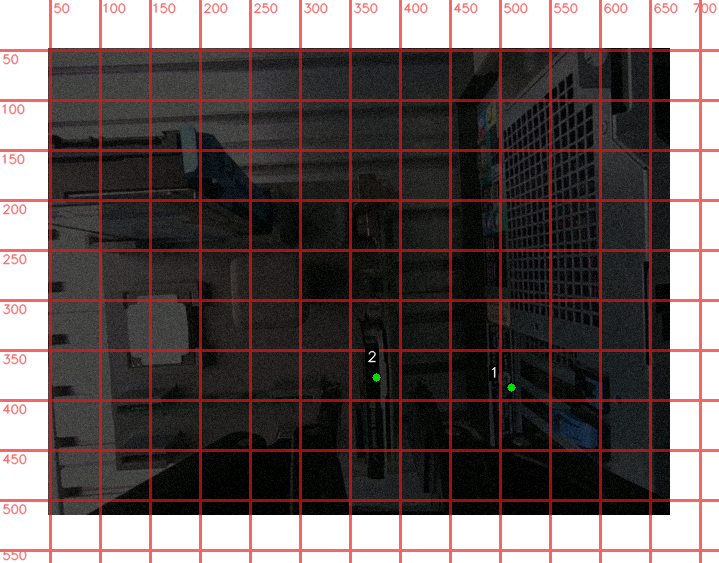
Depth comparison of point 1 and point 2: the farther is point 1.
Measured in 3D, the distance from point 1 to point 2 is 0.124 metres.
